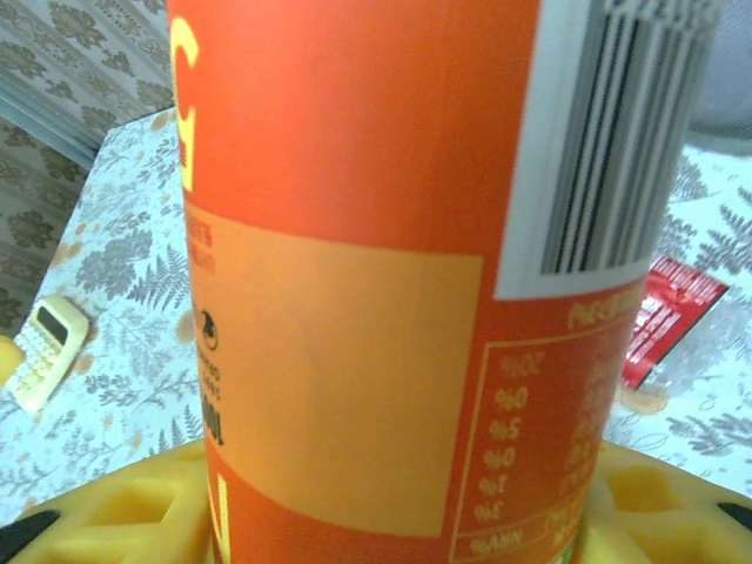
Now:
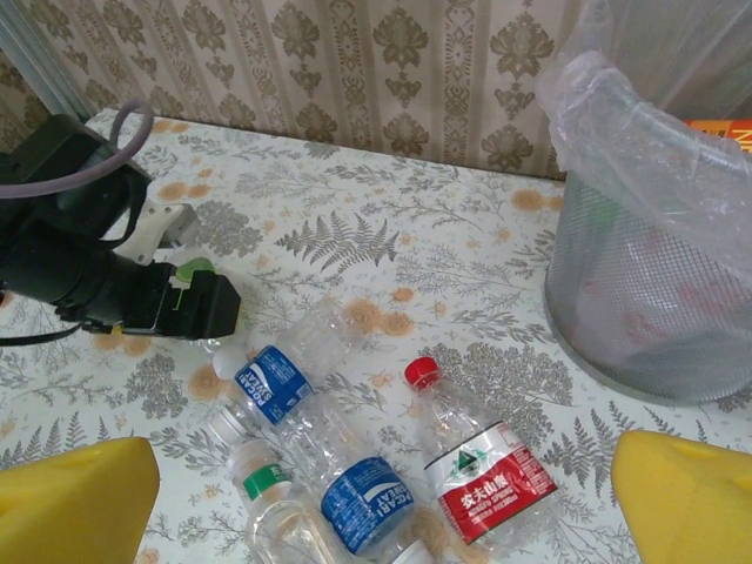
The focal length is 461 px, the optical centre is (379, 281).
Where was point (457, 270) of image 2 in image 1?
hidden
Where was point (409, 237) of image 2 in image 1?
hidden
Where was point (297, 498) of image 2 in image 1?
hidden
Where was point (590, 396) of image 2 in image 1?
[729, 175]
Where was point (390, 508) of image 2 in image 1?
hidden
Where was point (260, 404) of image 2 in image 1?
hidden
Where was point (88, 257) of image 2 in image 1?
moved
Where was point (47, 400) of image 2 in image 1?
[158, 404]
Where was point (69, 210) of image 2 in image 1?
moved
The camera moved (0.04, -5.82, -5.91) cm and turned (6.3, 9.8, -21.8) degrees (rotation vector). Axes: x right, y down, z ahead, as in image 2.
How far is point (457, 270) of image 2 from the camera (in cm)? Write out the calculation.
In image 1: hidden, so can't triangulate
Depth by eye ≈ 53.2 cm
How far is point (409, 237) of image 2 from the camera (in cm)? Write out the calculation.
In image 1: hidden, so can't triangulate
Depth by eye ≈ 56.9 cm
